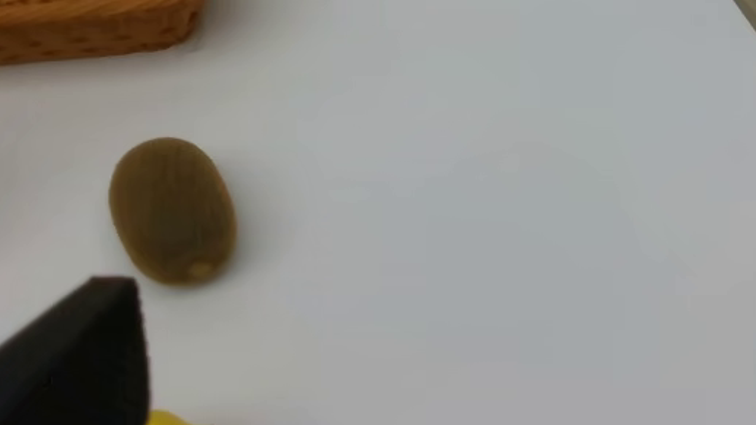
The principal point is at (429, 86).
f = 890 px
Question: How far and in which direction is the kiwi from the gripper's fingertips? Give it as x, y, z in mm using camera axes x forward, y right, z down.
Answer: 274, -116, 24

